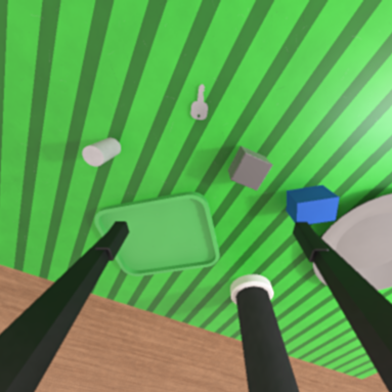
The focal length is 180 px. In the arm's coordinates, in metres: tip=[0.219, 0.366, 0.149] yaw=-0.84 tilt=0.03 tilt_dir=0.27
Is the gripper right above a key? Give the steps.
Key: pixel (200, 105)
Going straight down, the gripper lands at: (208, 155)
Gap right in the image ~ -0.010 m
Gap up in the image ~ 0.067 m
Image right, in the arm's axes = (cos(yaw), sin(yaw)) = (cos(-0.84), sin(-0.84)) = (0.667, -0.745)
Image up, in the arm's axes = (-sin(yaw), cos(yaw)) = (0.745, 0.667)
Move = gap right * image right + gap up * image up = -0.010 * (0.667, -0.745) + 0.067 * (0.745, 0.667) = (0.043, 0.052) m
Target = tip + move = (0.219, 0.366) + (0.043, 0.052) = (0.262, 0.418) m
Distance to move = sqrt(0.043**2 + 0.052**2) = 0.067 m
Lined up (within 0.02 m)? 0.067 >= 0.02, so no
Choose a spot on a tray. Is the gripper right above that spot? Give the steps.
Tray: pixel (163, 233)
Going straight down, the gripper lands at: (208, 155)
Gap right in the image ~ -0.083 m
Gap up in the image ~ -0.143 m
Image right, in the arm's axes = (cos(yaw), sin(yaw)) = (cos(-0.84), sin(-0.84)) = (0.667, -0.745)
Image up, in the arm's axes = (-sin(yaw), cos(yaw)) = (0.745, 0.667)
Move = gap right * image right + gap up * image up = -0.083 * (0.667, -0.745) + (-0.143) * (0.745, 0.667) = (-0.162, -0.034) m
Target = tip + move = (0.219, 0.366) + (-0.162, -0.034) = (0.057, 0.332) m
Distance to move = sqrt((-0.162)**2 + (-0.034)**2) = 0.166 m
Lined up (within 0.02 m)? 0.166 >= 0.02, so no
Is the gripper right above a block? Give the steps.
Block: pixel (249, 168)
Going straight down, the gripper lands at: (208, 155)
Gap right in the image ~ 0.053 m
Gap up in the image ~ -0.006 m
Image right, in the arm's axes = (cos(yaw), sin(yaw)) = (cos(-0.84), sin(-0.84)) = (0.667, -0.745)
Image up, in the arm's axes = (-sin(yaw), cos(yaw)) = (0.745, 0.667)
Move = gap right * image right + gap up * image up = 0.053 * (0.667, -0.745) + (-0.006) * (0.745, 0.667) = (0.031, -0.043) m
Target = tip + move = (0.219, 0.366) + (0.031, -0.043) = (0.250, 0.323) m
Distance to move = sqrt(0.031**2 + (-0.043)**2) = 0.053 m
Lined up (within 0.02 m)? 0.053 >= 0.02, so no
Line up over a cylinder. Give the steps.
Cylinder: pixel (101, 152)
Going straight down, the gripper lands at: (208, 155)
Gap right in the image ~ -0.128 m
Gap up in the image ~ 0.019 m
Image right, in the arm's axes = (cos(yaw), sin(yaw)) = (cos(-0.84), sin(-0.84)) = (0.667, -0.745)
Image up, in the arm's axes = (-sin(yaw), cos(yaw)) = (0.745, 0.667)
Move = gap right * image right + gap up * image up = -0.128 * (0.667, -0.745) + 0.019 * (0.745, 0.667) = (-0.071, 0.108) m
Target = tip + move = (0.219, 0.366) + (-0.071, 0.108) = (0.148, 0.474) m
Distance to move = sqrt((-0.071)**2 + 0.108**2) = 0.129 m
Lined up already (within 0.02 m)? 0.129 >= 0.02, so no
